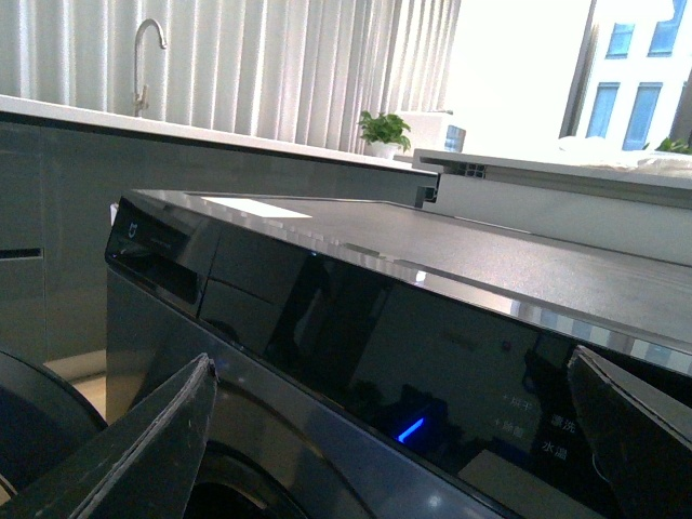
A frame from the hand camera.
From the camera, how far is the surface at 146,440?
7.1 cm
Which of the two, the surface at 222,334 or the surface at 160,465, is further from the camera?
The surface at 222,334
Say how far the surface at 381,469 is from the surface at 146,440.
24.5 cm
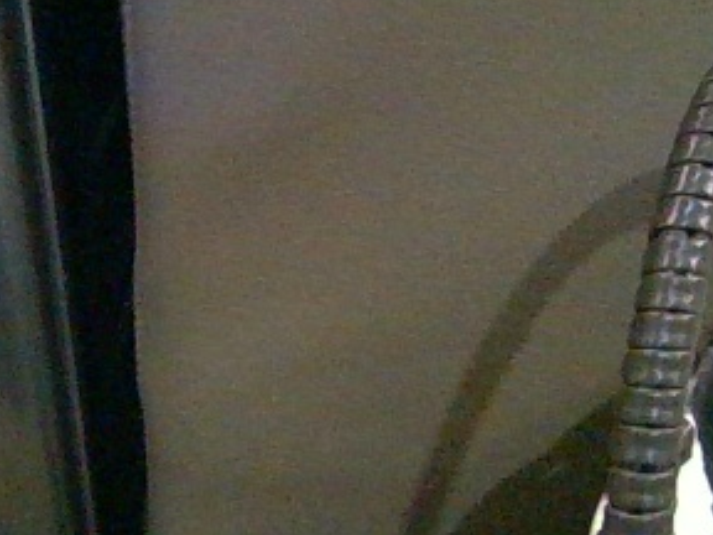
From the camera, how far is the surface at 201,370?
35.2 cm
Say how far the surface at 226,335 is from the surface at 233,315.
0.9 cm
